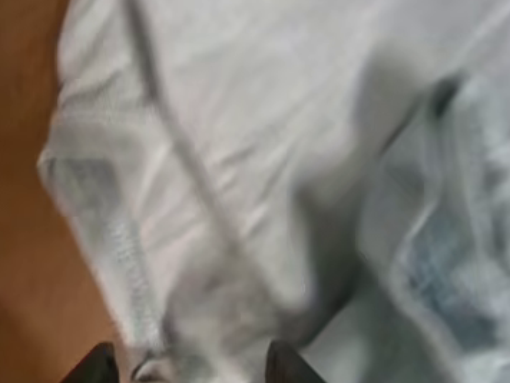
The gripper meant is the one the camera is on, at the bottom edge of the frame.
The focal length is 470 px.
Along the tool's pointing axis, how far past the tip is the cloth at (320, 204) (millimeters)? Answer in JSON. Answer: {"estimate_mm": 66}
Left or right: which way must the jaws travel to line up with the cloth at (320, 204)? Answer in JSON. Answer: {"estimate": "right"}
